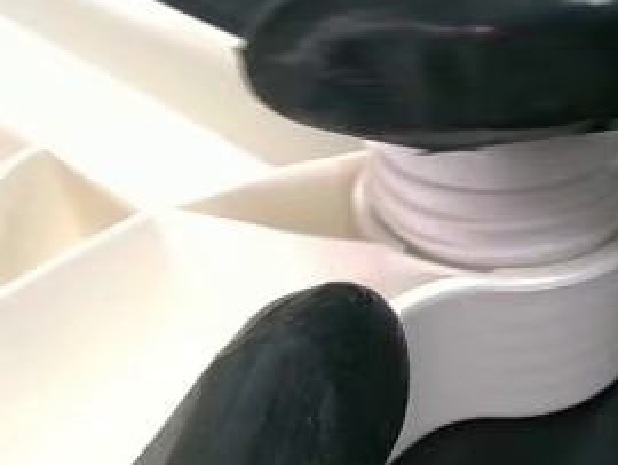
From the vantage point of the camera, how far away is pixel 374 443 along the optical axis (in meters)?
0.09

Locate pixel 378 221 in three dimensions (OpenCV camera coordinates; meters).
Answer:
(0.012, -0.002, 0.158)

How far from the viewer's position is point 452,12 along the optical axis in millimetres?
102

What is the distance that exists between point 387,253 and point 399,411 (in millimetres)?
60

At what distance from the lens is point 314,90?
0.11 metres

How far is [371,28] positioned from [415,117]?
0.037 feet

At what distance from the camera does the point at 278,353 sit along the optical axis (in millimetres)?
80

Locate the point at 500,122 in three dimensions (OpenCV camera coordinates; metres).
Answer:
(0.022, -0.013, 0.106)

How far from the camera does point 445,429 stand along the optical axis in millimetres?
164

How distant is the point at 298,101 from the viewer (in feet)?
0.39

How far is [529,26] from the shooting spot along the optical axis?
0.10 metres

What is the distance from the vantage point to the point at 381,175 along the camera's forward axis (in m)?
0.15

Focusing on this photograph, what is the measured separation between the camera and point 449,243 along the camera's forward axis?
0.15m

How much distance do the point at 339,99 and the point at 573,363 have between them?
0.07m

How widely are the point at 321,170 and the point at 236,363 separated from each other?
0.09m

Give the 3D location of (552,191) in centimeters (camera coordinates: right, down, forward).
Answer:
(3.8, -0.7, 14.1)
